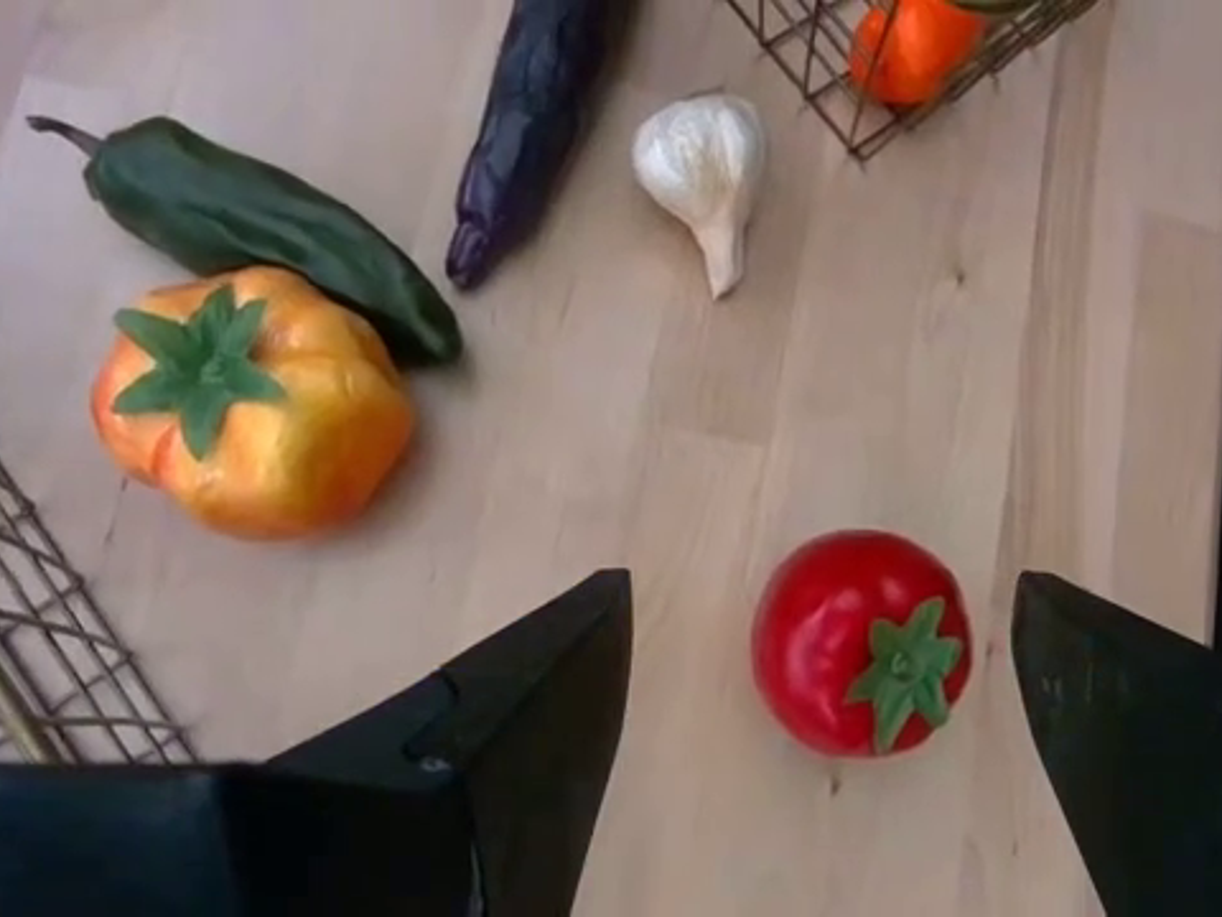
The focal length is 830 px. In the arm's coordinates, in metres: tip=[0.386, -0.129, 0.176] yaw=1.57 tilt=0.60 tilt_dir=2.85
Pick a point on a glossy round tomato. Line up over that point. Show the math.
Glossy round tomato: at (861, 643)
Where the gripper would land: (649, 635)
Gap right in the image ~ 0.052 m
Gap up in the image ~ -0.003 m
Image right, in the arm's axes = (cos(yaw), sin(yaw)) = (cos(1.57), sin(1.57)) = (0.001, 1.000)
Image up, in the arm's axes = (-sin(yaw), cos(yaw)) = (-1.000, 0.001)
Move = gap right * image right + gap up * image up = 0.052 * (0.001, 1.000) + (-0.003) * (-1.000, 0.001) = (0.003, 0.052) m
New position = tip + move = (0.386, -0.129) + (0.003, 0.052) = (0.389, -0.077) m
Distance to move = sqrt(0.003**2 + 0.052**2) = 0.052 m
Lined up before the move (within 0.02 m)? 0.052 >= 0.02, so no
